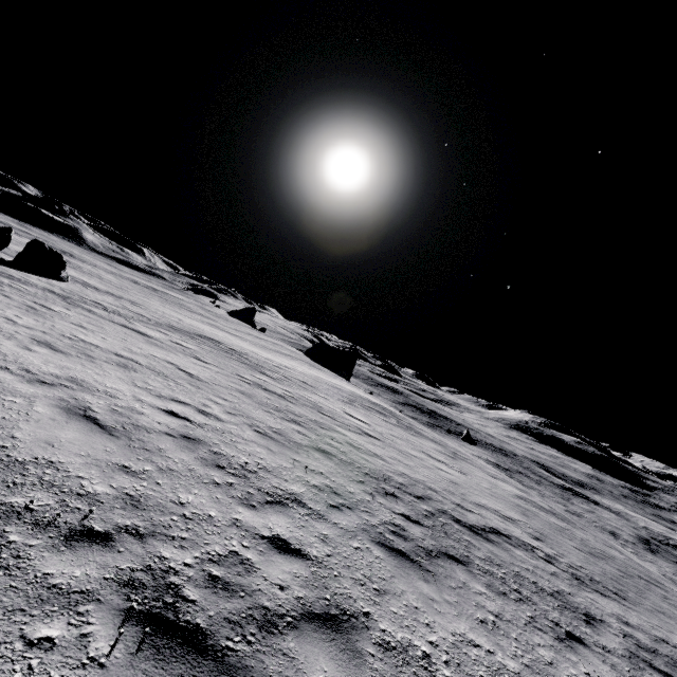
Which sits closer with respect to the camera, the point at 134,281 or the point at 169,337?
the point at 169,337

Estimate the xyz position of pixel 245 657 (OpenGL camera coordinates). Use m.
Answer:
(-0.81, -2.78, -2.95)

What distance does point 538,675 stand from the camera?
459 centimetres

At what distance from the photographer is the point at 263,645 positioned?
3.13m

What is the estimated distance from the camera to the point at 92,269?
55.2 meters

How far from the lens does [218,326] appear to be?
50.6m

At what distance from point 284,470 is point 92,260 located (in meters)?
88.8

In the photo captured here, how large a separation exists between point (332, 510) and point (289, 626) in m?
2.98

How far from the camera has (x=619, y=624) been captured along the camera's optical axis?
775 centimetres

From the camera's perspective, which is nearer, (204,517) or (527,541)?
(204,517)

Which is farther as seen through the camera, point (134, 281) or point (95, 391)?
point (134, 281)

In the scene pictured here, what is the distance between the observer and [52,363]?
285 inches

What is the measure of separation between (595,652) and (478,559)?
216cm

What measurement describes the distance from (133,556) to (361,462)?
752 cm

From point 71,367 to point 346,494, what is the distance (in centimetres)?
669

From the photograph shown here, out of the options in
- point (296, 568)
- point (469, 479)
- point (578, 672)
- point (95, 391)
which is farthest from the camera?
point (469, 479)

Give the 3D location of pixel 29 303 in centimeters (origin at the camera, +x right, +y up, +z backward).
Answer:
(-1085, 124, -1188)

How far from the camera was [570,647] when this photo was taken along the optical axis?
18.6ft

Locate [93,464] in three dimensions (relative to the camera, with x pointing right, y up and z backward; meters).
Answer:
(-3.28, -1.69, -4.53)

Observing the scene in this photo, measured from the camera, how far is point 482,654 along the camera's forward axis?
4.46 m

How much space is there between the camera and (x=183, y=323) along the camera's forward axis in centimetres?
3147

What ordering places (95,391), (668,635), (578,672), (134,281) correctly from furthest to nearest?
(134,281) > (668,635) > (95,391) > (578,672)

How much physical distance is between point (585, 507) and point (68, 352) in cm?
10262
